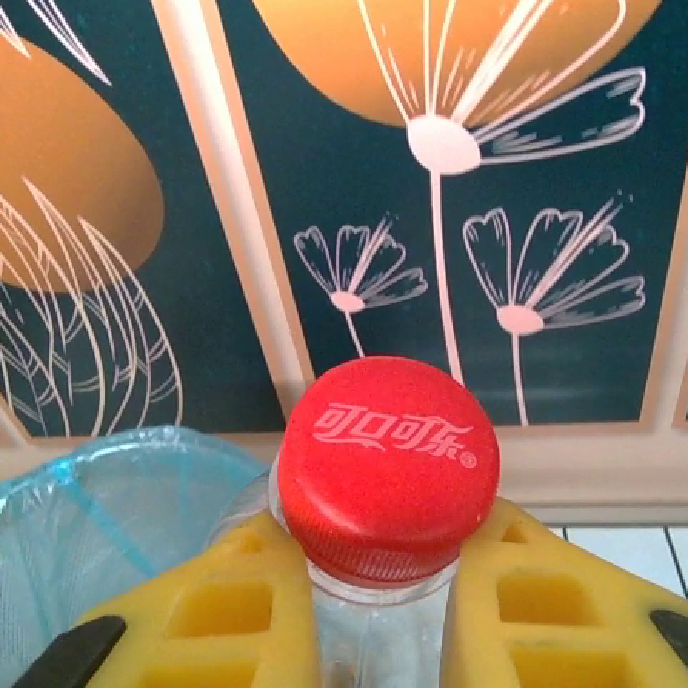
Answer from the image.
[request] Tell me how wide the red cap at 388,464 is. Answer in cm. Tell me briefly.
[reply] The red cap at 388,464 has a width of 2.8 cm.
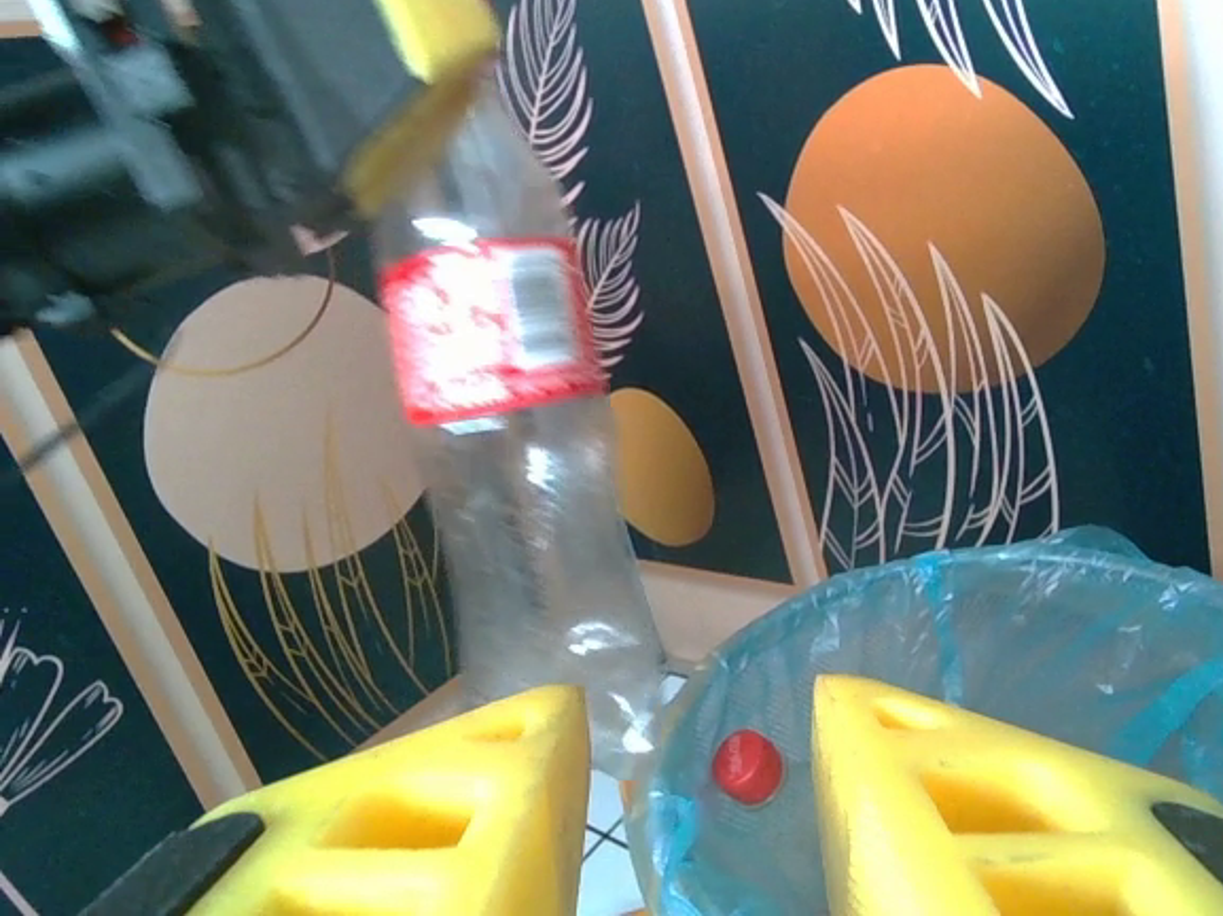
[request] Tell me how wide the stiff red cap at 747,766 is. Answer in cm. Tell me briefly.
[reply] The stiff red cap at 747,766 has a width of 3.1 cm.
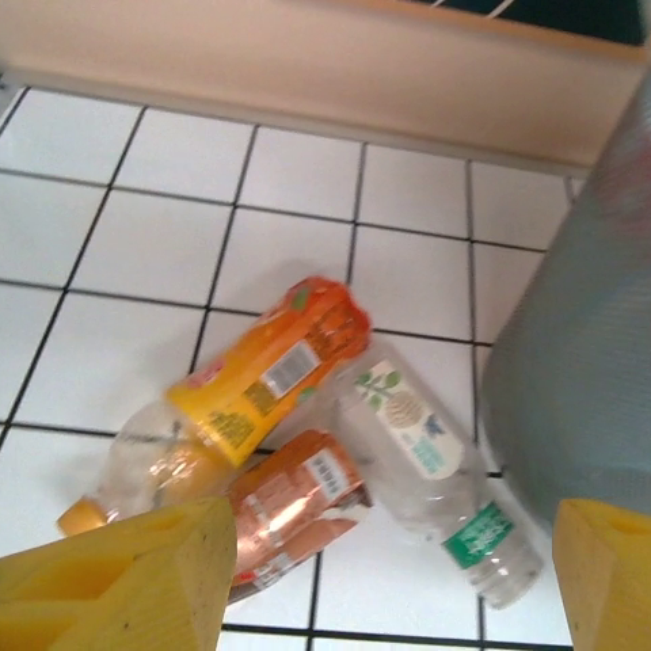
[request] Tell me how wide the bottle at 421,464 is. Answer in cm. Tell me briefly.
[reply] The bottle at 421,464 has a width of 6.4 cm.
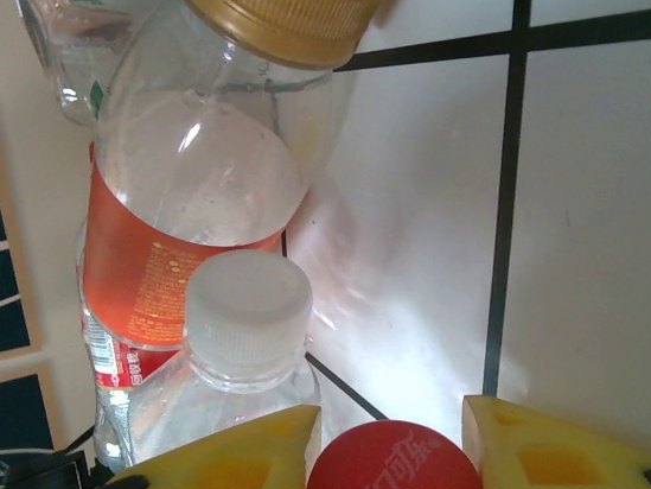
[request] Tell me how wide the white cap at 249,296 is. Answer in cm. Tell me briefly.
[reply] The white cap at 249,296 has a width of 2.9 cm.
